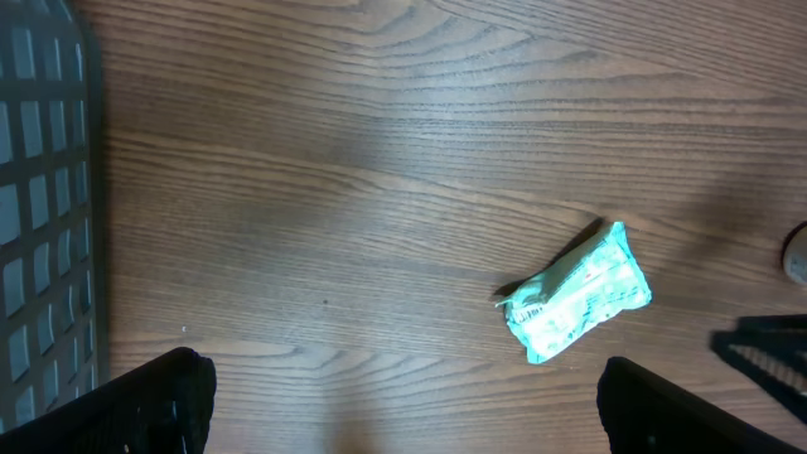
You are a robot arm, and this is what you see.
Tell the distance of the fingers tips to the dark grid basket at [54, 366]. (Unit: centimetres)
25.2 cm
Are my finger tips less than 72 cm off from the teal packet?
yes
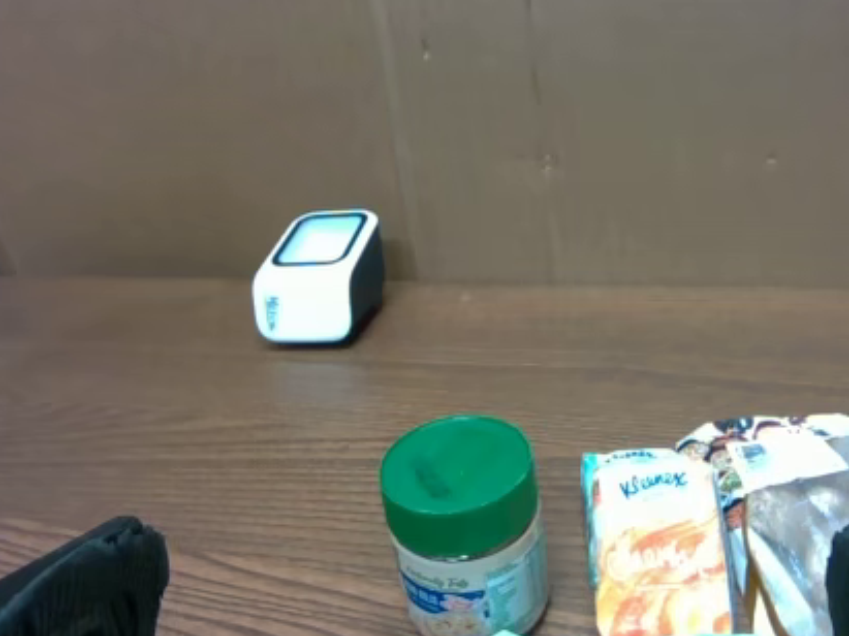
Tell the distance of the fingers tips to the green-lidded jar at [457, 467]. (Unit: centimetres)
18.5 cm
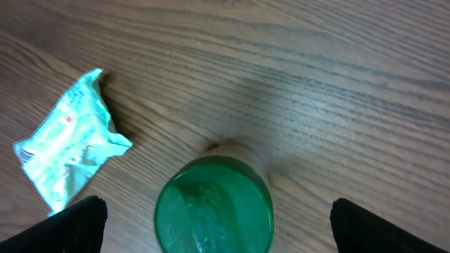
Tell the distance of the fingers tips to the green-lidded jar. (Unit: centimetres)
2.1 cm
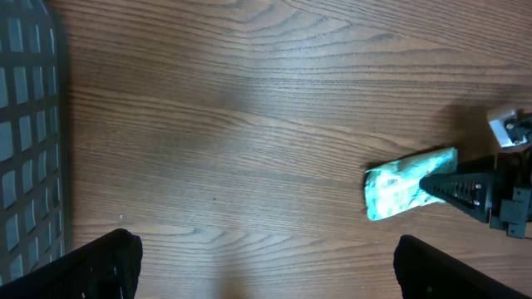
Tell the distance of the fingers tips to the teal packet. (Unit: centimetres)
32.2 cm
